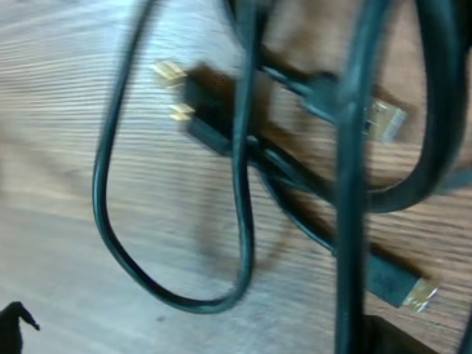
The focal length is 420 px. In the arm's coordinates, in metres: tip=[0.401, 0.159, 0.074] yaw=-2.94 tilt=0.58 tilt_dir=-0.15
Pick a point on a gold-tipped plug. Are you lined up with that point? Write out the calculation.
Gold-tipped plug: at (426, 286)
Going straight down, the gripper lands at: (301, 229)
Gap right in the image ≈ 0.043 m
Gap up in the image ≈ -0.012 m
Image right, in the arm's axes = (cos(yaw), sin(yaw)) = (cos(-2.94), sin(-2.94)) = (-0.980, -0.200)
Image up, in the arm's axes = (-sin(yaw), cos(yaw)) = (0.200, -0.980)
Move = gap right × image right + gap up × image up = 0.043 × (-0.980, -0.200) + (-0.012) × (0.200, -0.980) = (-0.045, 0.003) m
Goal = tip + move = (0.401, 0.159) + (-0.045, 0.003) = (0.356, 0.162) m
Distance to move = √((-0.045)² + 0.003²) = 0.045 m
Lined up (within 0.02 m)? 0.045 ≥ 0.02, so no
